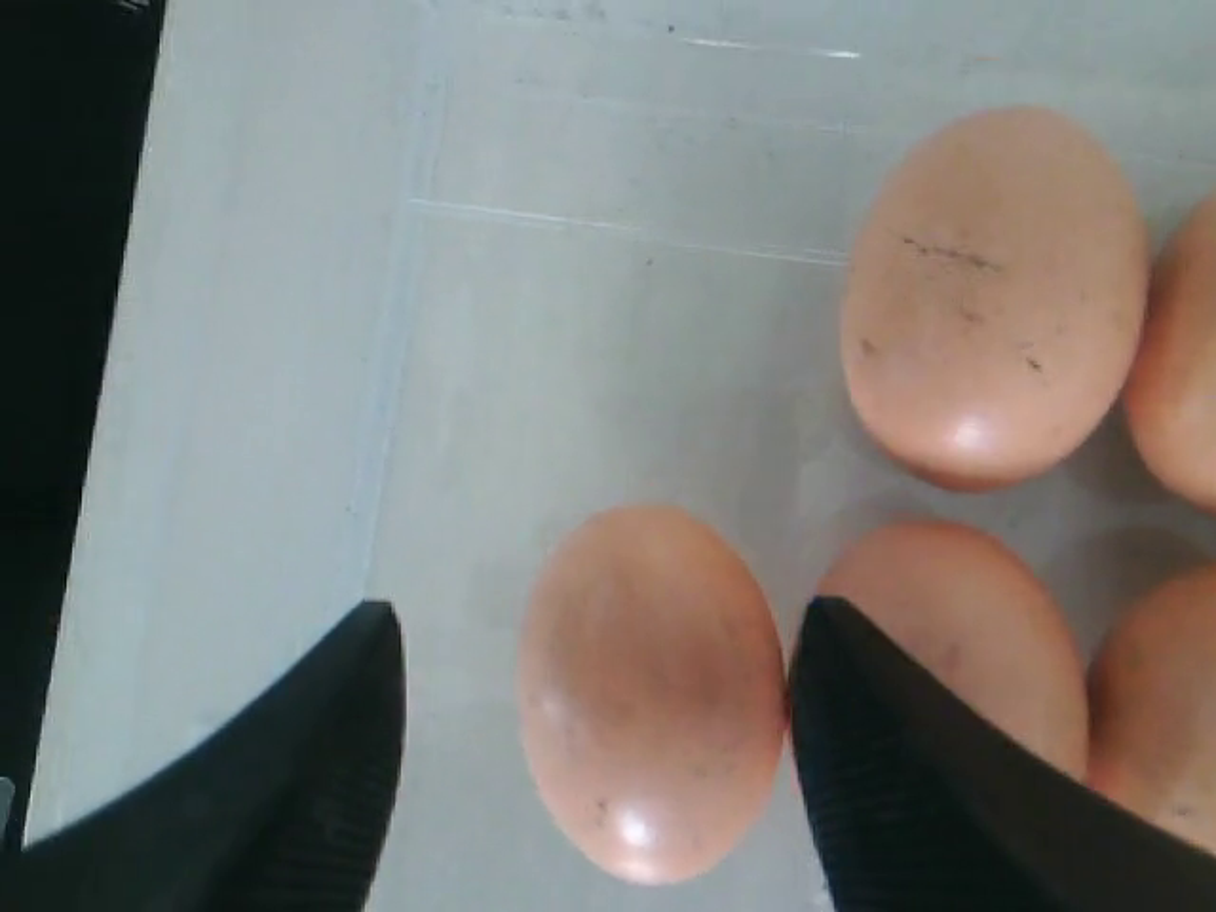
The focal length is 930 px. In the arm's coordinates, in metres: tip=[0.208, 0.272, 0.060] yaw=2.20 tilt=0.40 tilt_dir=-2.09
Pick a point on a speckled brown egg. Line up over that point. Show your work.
Speckled brown egg: at (1171, 384)
Spot straight below the gripper: (615, 643)
Offset right in the picture ~ 0.078 m
Offset up in the picture ~ 0.039 m
Picture right, in the arm's axes = (cos(yaw), sin(yaw)) = (cos(2.20), sin(2.20)) = (-0.589, 0.808)
Picture up, in the arm's axes = (-sin(yaw), cos(yaw)) = (-0.808, -0.589)
Move = offset right * picture right + offset up * picture up = 0.078 * (-0.589, 0.808) + 0.039 * (-0.808, -0.589) = (-0.077, 0.040) m
New position = tip + move = (0.208, 0.272) + (-0.077, 0.040) = (0.131, 0.312) m
Distance to move = sqrt((-0.077)**2 + 0.040**2) = 0.087 m
Lined up to begin with (within 0.02 m)? 0.087 >= 0.02, so no
